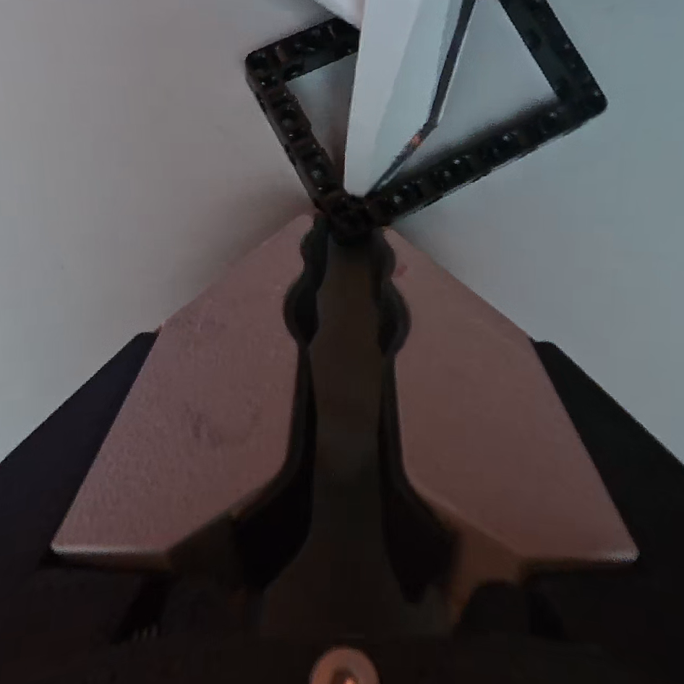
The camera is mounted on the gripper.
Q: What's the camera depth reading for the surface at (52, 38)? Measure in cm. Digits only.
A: 14
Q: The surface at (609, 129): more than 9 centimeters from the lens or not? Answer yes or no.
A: Yes
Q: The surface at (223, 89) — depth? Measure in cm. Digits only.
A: 15
